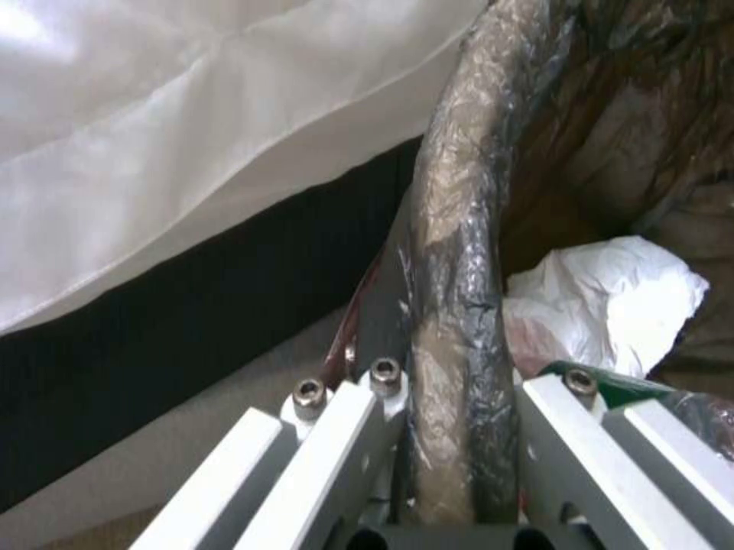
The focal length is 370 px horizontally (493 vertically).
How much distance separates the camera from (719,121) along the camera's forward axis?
193mm

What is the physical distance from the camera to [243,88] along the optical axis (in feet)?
0.478

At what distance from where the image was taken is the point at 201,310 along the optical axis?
0.288 metres

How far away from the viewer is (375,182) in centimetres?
31.2

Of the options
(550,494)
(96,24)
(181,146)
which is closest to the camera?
(550,494)

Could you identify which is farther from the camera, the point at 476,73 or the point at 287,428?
the point at 476,73

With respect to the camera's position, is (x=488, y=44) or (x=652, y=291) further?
(x=652, y=291)

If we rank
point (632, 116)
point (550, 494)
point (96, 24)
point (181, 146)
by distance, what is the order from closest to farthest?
1. point (550, 494)
2. point (96, 24)
3. point (181, 146)
4. point (632, 116)

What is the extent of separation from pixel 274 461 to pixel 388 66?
0.141 metres

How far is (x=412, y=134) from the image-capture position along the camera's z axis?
0.299m

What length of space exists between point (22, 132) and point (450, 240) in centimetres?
13.1

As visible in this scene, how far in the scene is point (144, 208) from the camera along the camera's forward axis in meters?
0.142

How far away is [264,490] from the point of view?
83 millimetres

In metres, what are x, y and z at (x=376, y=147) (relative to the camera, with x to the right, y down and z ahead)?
(0.008, -0.075, 0.283)

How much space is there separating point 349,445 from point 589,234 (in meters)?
0.234

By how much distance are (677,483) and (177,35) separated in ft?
0.533

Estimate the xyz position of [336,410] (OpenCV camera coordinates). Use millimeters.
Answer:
(-7, 24, 90)

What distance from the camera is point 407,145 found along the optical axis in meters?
0.309

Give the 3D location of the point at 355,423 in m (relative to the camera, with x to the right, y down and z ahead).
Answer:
(-0.002, 0.025, 0.086)

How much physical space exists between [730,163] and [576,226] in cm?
7.7

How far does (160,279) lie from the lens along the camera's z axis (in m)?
0.254

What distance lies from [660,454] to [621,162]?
18.1 centimetres
